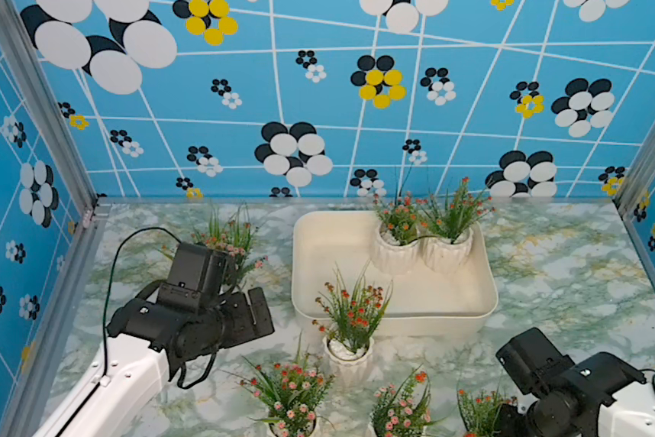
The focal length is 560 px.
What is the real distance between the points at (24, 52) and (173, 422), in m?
0.678
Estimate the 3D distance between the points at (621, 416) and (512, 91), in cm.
70.4
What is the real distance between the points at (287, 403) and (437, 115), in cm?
63.9
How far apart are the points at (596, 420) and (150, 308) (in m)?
0.470
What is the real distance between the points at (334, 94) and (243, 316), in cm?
52.7
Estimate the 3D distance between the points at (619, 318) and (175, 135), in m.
0.927
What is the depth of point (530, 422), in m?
0.696
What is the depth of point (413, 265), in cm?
110.2
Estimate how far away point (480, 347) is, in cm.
100.0
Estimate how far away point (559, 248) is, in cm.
114.6
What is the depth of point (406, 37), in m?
0.982
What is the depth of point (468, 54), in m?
1.006
